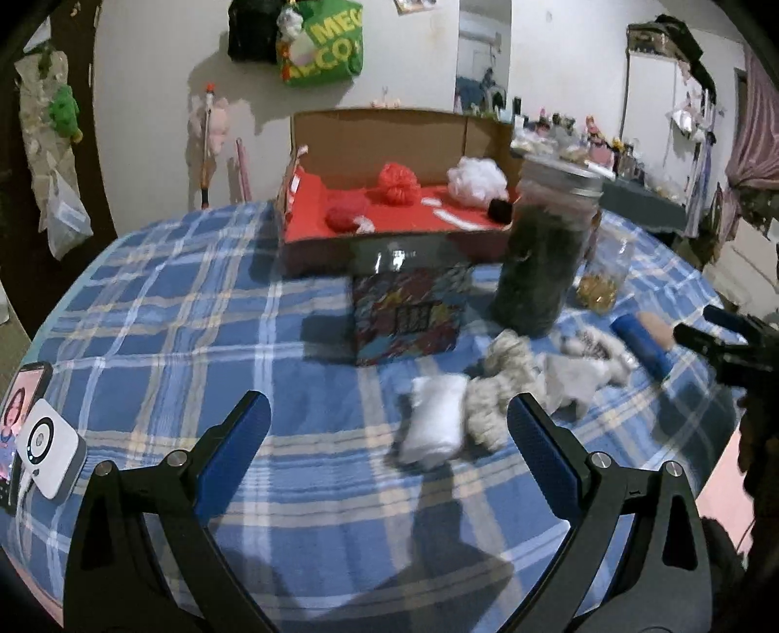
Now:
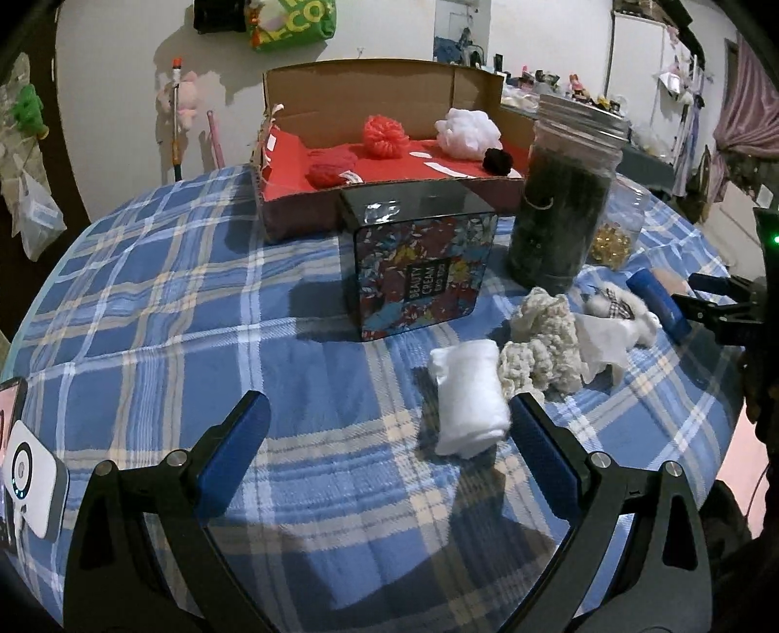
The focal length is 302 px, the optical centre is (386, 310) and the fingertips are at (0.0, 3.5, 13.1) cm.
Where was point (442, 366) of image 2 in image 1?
[419, 392]
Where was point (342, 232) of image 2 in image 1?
[348, 274]
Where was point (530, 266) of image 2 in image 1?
[512, 310]
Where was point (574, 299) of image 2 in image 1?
[553, 340]
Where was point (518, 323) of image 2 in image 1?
[487, 360]
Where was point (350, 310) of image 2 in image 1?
[351, 340]
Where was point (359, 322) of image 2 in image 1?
[356, 351]
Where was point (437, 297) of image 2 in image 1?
[422, 334]
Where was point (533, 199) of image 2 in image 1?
[514, 251]
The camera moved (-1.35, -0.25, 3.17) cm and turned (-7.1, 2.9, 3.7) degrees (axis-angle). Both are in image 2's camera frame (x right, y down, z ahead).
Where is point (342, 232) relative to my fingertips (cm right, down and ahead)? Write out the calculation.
Same point in image 1: (348, 274)
Lens distortion: too large to triangulate
Depth by eye ≈ 13.8 cm
Right of the camera ≈ -2.1 cm
Down from the camera ≈ -3.7 cm
From the fingertips = (right, down, depth) - fingertips = (-2.1, -3.7, 13.8) - (0.0, 3.5, 13.1) = (-2.1, -7.2, 0.7) cm
Is that point where the fingertips would close? no
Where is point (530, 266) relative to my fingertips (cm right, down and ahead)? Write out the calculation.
Same point in image 1: (512, 310)
Lens distortion: too large to triangulate
Depth by eye ≈ 17.9 cm
Right of the camera ≈ 9.4 cm
Down from the camera ≈ -2.9 cm
From the fingertips = (right, down, depth) - fingertips = (9.4, -2.9, 17.9) - (0.0, 3.5, 13.1) = (9.4, -6.4, 4.8) cm
Is that point where the fingertips would close? no
